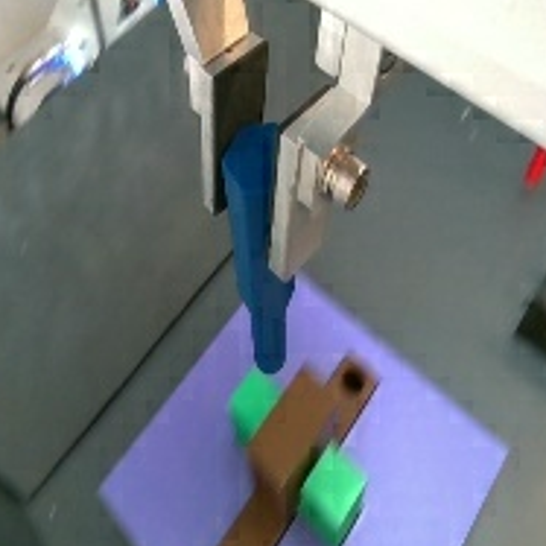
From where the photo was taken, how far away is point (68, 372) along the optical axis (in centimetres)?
42.8

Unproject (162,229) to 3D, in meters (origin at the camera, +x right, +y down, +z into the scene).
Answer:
(-0.118, -0.035, 0.482)

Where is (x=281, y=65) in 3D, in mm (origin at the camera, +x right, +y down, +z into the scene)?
(9, -186, 562)

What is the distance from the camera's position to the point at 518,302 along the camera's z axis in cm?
48.2

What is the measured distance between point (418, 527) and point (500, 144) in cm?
39.5

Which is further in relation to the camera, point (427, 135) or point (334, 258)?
point (427, 135)

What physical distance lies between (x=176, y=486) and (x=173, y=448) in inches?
0.98

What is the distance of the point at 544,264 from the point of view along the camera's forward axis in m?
0.502

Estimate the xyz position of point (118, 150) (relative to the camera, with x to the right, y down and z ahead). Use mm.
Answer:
(-157, -93, 457)

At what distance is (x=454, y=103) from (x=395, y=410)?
0.374 meters

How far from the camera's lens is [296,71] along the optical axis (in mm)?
574

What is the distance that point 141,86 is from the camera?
471mm

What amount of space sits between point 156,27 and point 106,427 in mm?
315

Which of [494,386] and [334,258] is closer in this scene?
[494,386]

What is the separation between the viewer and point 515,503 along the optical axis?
39.2 centimetres

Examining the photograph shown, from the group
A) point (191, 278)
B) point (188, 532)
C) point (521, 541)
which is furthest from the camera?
point (191, 278)

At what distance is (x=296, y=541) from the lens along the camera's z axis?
33.4 centimetres

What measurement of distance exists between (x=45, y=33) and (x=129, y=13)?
28.4 cm

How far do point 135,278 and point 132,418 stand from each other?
0.354 feet

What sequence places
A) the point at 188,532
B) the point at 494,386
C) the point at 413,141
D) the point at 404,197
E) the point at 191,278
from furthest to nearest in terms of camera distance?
the point at 413,141 > the point at 404,197 > the point at 191,278 > the point at 494,386 > the point at 188,532

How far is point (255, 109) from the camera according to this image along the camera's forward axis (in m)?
0.146

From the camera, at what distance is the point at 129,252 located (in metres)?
0.462

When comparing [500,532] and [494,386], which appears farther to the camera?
[494,386]
